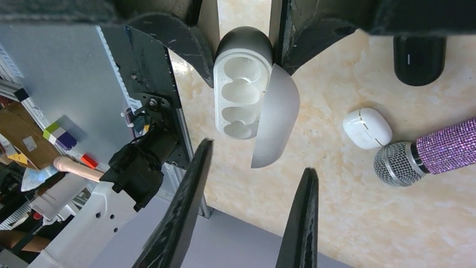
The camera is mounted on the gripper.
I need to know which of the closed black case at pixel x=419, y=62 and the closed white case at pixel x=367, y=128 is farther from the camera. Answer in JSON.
{"value": "closed white case"}
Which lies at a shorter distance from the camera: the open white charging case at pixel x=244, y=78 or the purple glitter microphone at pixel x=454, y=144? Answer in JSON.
{"value": "open white charging case"}
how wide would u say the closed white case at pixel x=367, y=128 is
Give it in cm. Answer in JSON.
{"value_cm": 4.4}
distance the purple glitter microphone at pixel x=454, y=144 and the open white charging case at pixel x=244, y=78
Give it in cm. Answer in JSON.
{"value_cm": 25.3}
